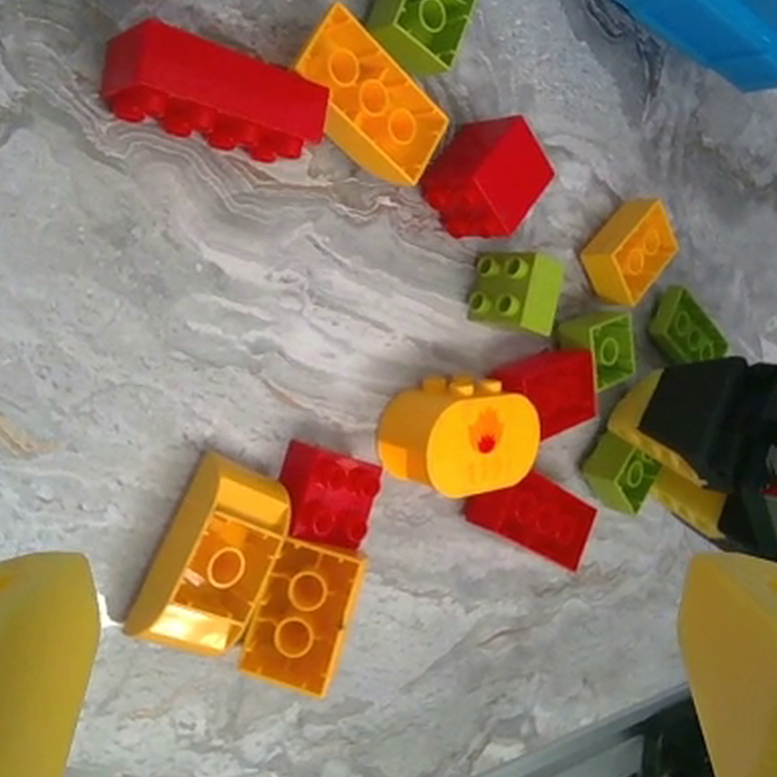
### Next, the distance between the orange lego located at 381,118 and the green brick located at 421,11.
49 mm

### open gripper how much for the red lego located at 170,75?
27 mm

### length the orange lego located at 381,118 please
62 mm

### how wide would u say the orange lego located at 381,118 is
36 mm

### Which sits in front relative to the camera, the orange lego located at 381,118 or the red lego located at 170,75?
the red lego

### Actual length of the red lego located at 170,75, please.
69 mm

